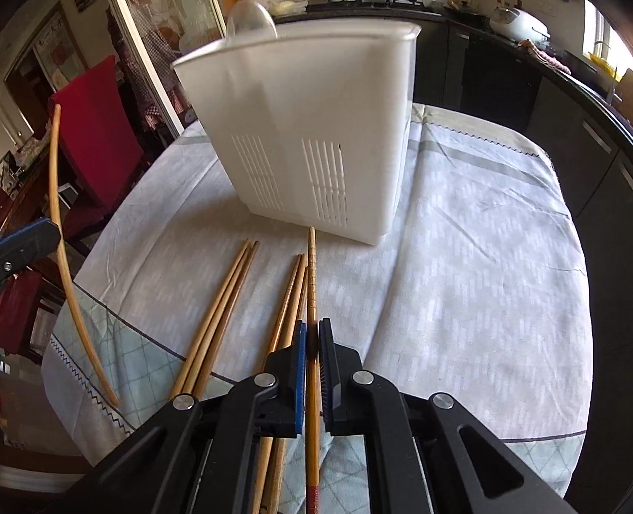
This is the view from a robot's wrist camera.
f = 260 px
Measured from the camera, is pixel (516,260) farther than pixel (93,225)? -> No
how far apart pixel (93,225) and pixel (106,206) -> About 13.1 cm
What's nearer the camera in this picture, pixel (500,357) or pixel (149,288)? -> Pixel (500,357)
